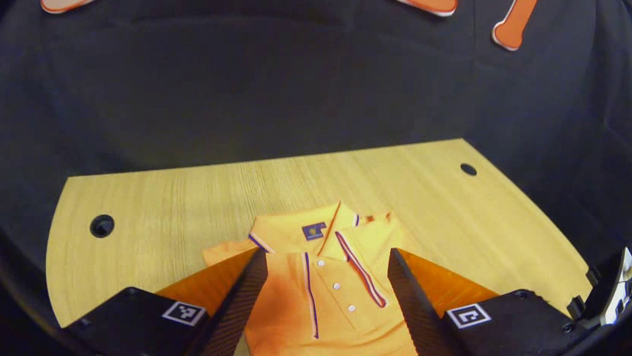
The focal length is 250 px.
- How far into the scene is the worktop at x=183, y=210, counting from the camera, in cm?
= 39.7
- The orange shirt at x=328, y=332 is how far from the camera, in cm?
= 26.6
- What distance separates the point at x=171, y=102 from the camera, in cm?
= 35.8
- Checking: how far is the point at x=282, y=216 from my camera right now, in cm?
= 41.6
